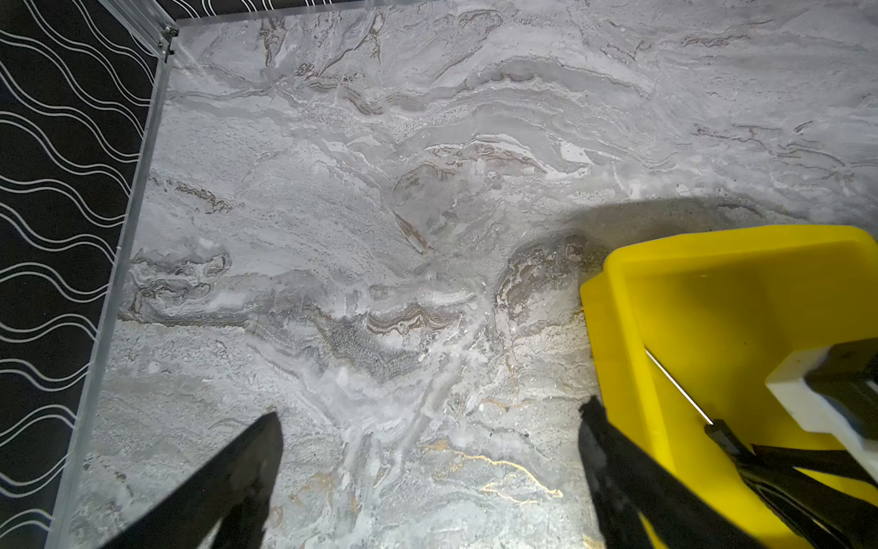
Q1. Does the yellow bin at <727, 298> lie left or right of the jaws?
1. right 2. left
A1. 1. right

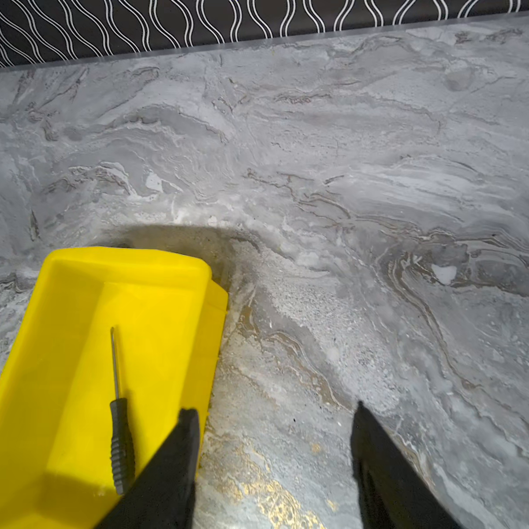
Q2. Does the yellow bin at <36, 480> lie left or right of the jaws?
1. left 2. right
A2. 1. left

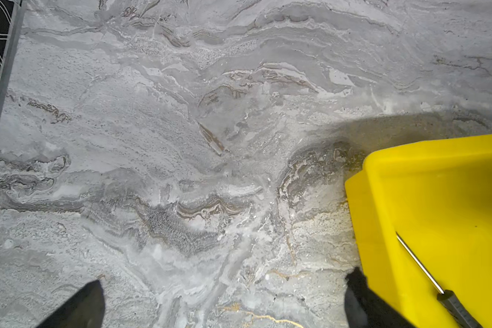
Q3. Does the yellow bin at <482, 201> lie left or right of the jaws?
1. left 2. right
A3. 2. right

